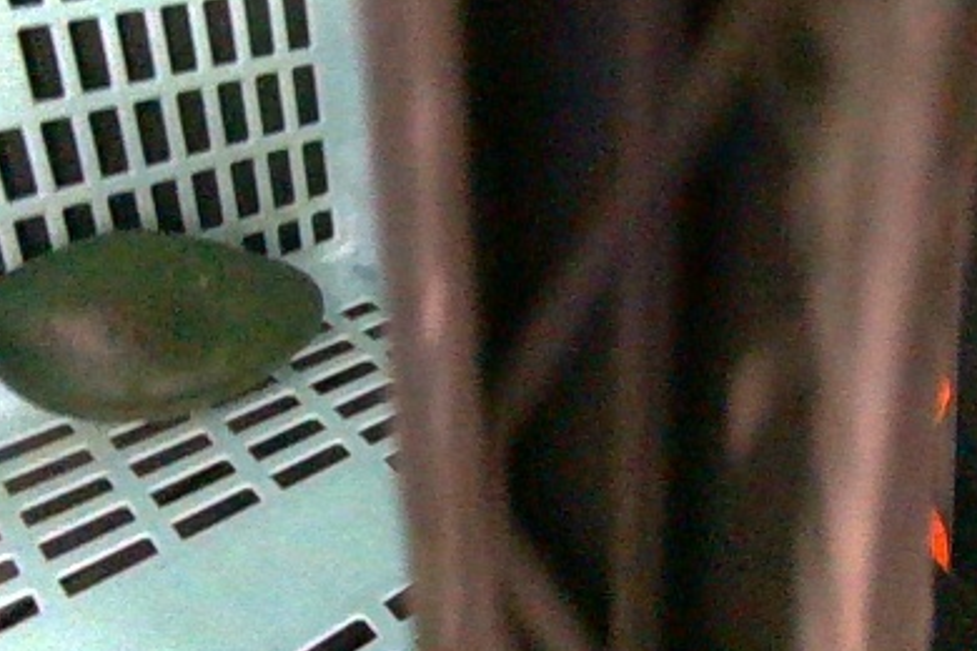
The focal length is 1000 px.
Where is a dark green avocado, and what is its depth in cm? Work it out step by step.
Location: (151, 331)
Edge pixels: (150, 231), (150, 421)
Size in pixels = 421 - 231 = 190 px
Actual size ≈ 5.6 cm
Distance from the camera = focal length × actual size / size in pixels = 1000 × 5.6 / 190 = 29.5 cm
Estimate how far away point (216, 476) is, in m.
0.289
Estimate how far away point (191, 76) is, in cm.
31.3
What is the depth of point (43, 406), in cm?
28.3
